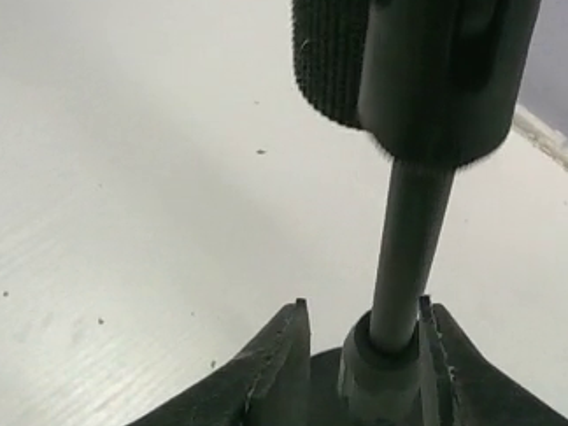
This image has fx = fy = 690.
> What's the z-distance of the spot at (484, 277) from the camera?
351 millimetres
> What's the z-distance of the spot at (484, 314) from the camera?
340 millimetres
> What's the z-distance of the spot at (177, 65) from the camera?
442 millimetres
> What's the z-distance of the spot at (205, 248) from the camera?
370 millimetres
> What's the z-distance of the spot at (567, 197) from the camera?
376 millimetres
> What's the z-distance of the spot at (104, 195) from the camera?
392 millimetres
